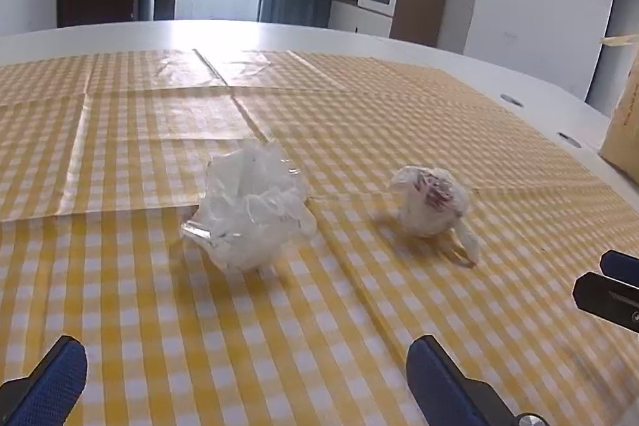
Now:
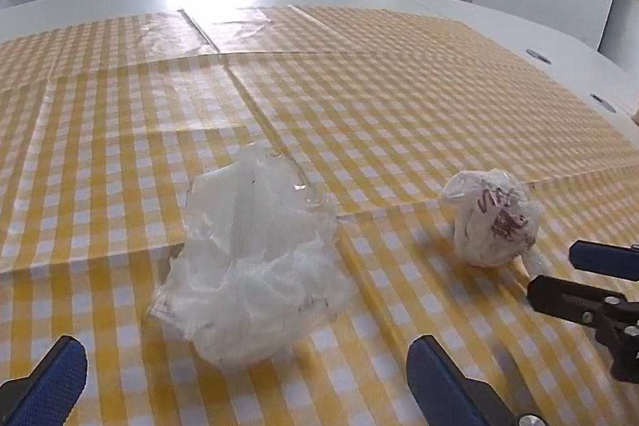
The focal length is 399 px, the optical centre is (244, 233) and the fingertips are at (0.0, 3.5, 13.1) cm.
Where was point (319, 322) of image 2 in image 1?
[295, 254]
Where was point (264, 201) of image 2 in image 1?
[260, 173]
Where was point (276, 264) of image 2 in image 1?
[268, 192]
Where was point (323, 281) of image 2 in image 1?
[296, 209]
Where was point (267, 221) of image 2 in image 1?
[262, 182]
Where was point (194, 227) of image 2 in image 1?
[212, 188]
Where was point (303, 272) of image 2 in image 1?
[284, 199]
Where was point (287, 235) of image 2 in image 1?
[275, 184]
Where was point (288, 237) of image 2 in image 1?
[275, 184]
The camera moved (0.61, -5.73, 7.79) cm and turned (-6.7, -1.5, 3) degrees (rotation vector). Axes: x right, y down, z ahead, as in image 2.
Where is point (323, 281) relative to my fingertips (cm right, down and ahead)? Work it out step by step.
Match in image 1: (296, 209)
Lens distortion: small
Corrected for the turn = (296, 209) rotated by (6.7, 1.5, -3) degrees = (305, 158)
Shift in y = 158 - 281 = -123 px
Pixels from centre = 158 - 233 = -75 px
Depth = (focal length * move down - pixels from centre * move ahead) / shift = (399 * (-5.73) - (-75) * 7.79) / (-123) = (-2286.27 - (-584.25)) / (-123) = -1702.02 / (-123) = 13.8 cm
Right of the camera = (x - centre x) * depth / focal length = (323 - 244) * 13.8 / 399 = 2.7 cm
Down from the camera = (y - centre y) * depth / focal length = (281 - 233) * 13.8 / 399 = 1.7 cm
Offset = (right, down, depth) - fingertips = (2.7, 1.7, 13.8) - (0.0, 3.5, 13.1) = (2.7, -1.8, 0.7) cm
Between the fingers? maybe
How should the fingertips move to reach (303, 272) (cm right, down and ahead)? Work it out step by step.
Match in image 1: (284, 199)
Lens distortion: small
Corrected for the turn = (284, 199) rotated by (6.7, 1.5, -3) degrees = (292, 149)
Shift in y = 149 - 272 = -123 px
Pixels from centre = 149 - 233 = -84 px
Depth = (focal length * move down - pixels from centre * move ahead) / shift = (399 * (-5.73) - (-84) * 7.79) / (-123) = (-2286.27 - (-654.36)) / (-123) = -1631.91 / (-123) = 13.3 cm
Right of the camera = (x - centre x) * depth / focal length = (303 - 244) * 13.3 / 399 = 2.0 cm
Down from the camera = (y - centre y) * depth / focal length = (272 - 233) * 13.3 / 399 = 1.3 cm
Offset = (right, down, depth) - fingertips = (2.0, 1.3, 13.3) - (0.0, 3.5, 13.1) = (2.0, -2.2, 0.2) cm
Between the fingers? no
